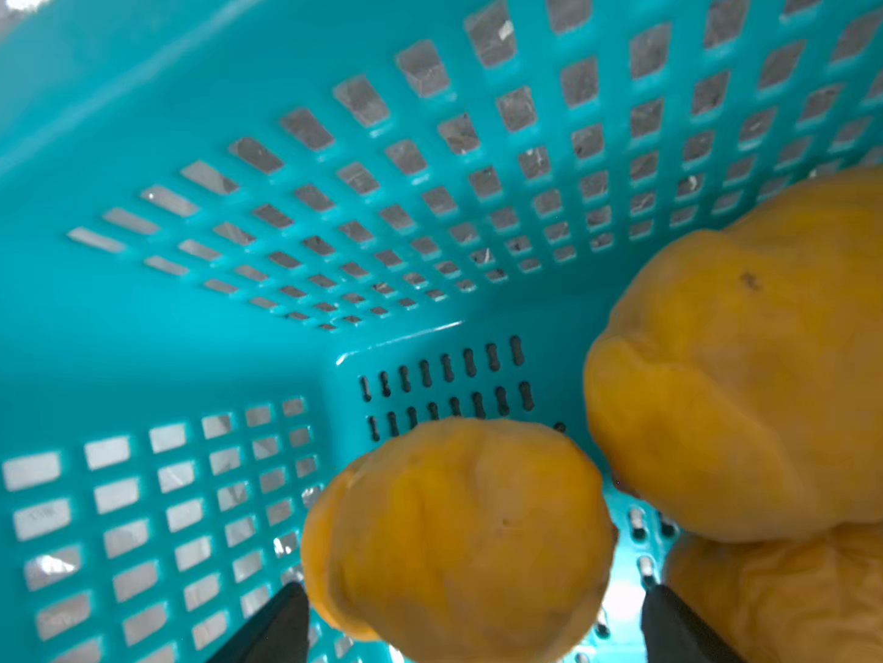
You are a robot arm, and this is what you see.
In the gripper frame, the vertical correction needed to align with the basket at pixel column 107, row 304 is 6 cm up.
Compared with the jaws, the basket at pixel column 107, row 304 is off to the left.
